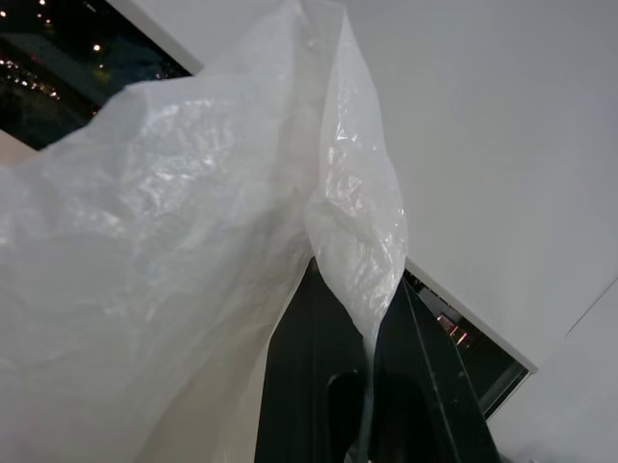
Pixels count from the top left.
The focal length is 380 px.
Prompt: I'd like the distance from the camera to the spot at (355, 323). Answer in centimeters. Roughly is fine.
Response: 6cm.

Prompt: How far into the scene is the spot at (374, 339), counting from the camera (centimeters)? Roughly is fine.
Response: 6cm.

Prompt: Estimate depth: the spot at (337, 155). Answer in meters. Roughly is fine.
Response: 0.08m.

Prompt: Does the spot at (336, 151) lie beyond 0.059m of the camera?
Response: Yes.

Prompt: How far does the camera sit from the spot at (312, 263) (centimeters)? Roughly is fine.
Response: 7cm.

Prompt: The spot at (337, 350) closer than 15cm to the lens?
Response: Yes.

